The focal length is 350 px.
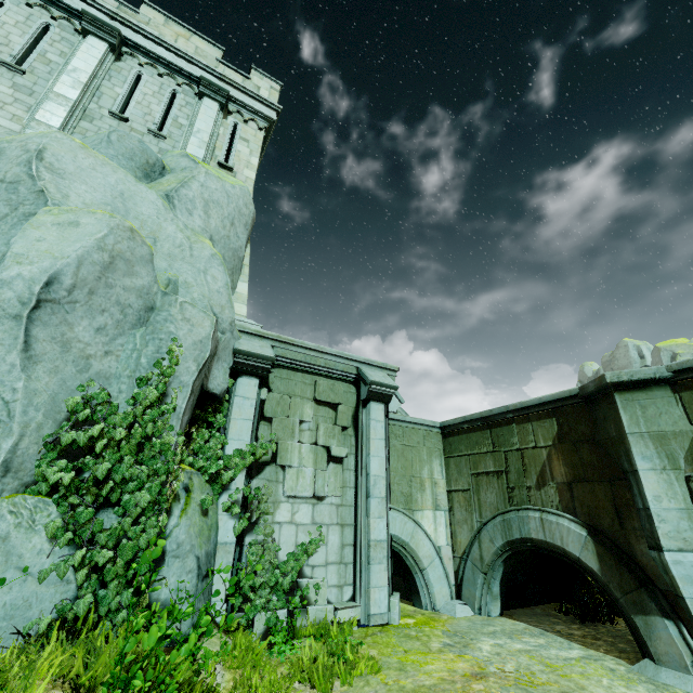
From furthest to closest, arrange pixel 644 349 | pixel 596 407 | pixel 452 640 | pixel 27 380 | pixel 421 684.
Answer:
pixel 644 349 > pixel 596 407 > pixel 452 640 > pixel 421 684 > pixel 27 380

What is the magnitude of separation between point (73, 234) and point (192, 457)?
12.9 ft

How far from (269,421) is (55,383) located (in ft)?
14.3

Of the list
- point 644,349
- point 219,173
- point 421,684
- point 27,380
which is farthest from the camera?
point 644,349

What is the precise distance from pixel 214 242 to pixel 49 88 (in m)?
5.81

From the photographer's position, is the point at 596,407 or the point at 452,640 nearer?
the point at 452,640

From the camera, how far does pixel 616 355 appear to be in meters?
39.8

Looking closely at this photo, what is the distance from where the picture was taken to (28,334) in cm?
414

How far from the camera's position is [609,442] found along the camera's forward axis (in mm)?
6887

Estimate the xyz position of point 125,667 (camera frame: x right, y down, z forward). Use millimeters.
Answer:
(-2197, 3185, 3438)

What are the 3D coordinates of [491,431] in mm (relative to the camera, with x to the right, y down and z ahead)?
(3960, 2329, 9492)

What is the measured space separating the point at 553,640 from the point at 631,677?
5.26ft

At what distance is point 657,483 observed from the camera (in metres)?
6.00

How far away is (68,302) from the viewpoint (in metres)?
4.54

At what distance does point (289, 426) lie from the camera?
8195 millimetres

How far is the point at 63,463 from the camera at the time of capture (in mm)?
4129

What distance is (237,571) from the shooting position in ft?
21.3

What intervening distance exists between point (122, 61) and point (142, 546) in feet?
43.1

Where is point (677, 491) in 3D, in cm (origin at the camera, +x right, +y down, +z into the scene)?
(565, 247, 591)

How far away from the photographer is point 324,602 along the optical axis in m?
7.18

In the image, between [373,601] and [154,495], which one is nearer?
[154,495]

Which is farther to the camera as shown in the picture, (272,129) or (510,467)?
(272,129)

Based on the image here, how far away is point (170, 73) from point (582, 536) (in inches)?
655
